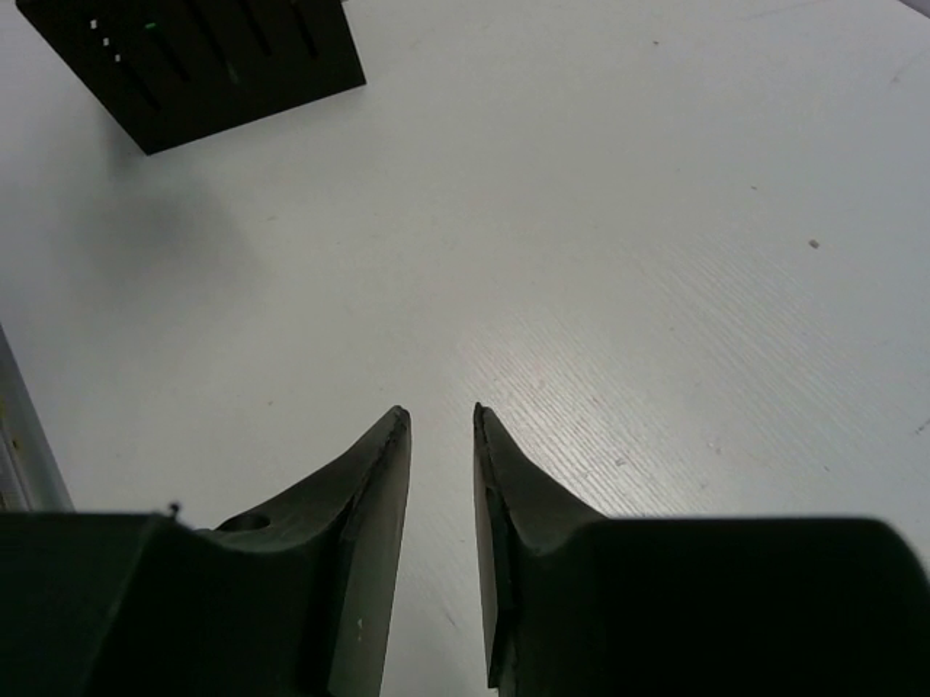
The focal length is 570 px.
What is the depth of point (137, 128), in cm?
43.2
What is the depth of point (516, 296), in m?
0.376
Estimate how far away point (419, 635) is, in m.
0.305
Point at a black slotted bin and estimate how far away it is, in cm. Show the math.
Position in the image: (182, 71)
Opposite edges: (79, 76), (364, 76)
Size in pixels = 364 - 79 = 285 px
True size ≈ 19.9 cm
Depth = focal length × true size / size in pixels = 570 × 19.9 / 285 = 39.8 cm
